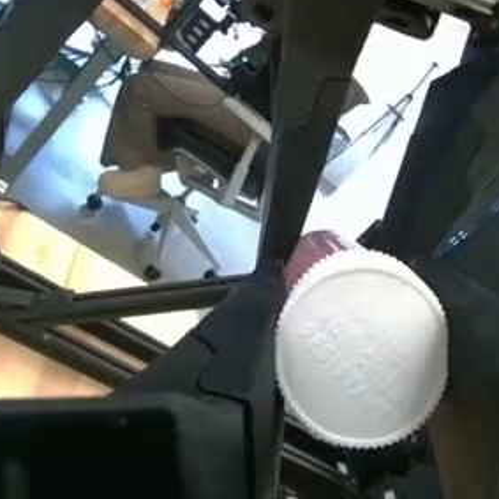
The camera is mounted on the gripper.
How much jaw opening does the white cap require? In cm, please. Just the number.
2.3
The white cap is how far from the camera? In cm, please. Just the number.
7.4
